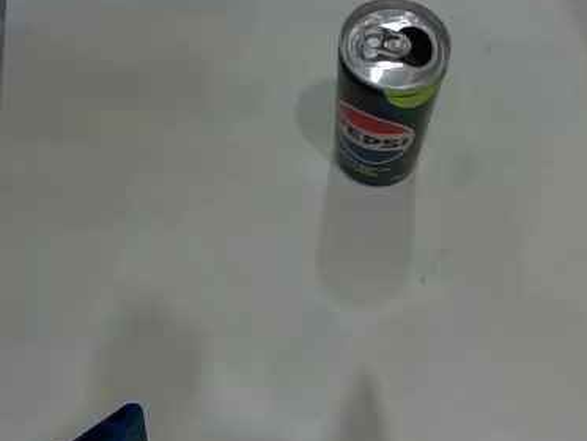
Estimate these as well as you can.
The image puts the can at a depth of 278mm.
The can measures 48mm across.
